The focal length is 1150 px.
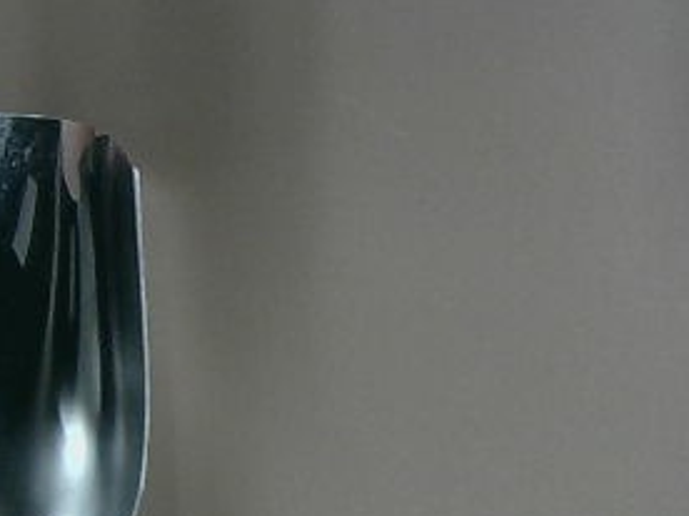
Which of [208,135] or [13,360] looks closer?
[13,360]

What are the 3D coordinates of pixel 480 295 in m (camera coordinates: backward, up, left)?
(-0.341, -0.011, -0.040)

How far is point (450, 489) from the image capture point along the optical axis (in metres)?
0.342

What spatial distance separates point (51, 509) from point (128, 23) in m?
0.141

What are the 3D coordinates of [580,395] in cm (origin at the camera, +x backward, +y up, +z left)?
(-34.0, -4.1, -7.0)

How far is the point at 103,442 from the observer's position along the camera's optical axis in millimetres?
322

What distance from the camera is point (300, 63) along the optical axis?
0.343m

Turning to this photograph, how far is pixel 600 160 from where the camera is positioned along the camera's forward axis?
13.32 inches

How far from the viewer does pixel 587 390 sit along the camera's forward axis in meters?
0.339

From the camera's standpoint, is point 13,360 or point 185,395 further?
point 185,395

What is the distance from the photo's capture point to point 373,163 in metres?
0.343

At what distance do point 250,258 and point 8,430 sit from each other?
0.082 meters

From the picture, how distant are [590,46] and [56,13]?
15.8 cm

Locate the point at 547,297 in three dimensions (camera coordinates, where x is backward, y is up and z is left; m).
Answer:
(-0.340, -0.012, -0.061)

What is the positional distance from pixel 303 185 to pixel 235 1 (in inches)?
2.27

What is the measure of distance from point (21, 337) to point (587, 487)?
16.8 centimetres

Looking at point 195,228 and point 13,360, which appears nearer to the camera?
point 13,360

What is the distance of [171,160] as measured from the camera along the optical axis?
0.346 meters

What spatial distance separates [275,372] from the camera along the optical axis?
1.133ft

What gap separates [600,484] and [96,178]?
173 millimetres

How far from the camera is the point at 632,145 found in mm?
337
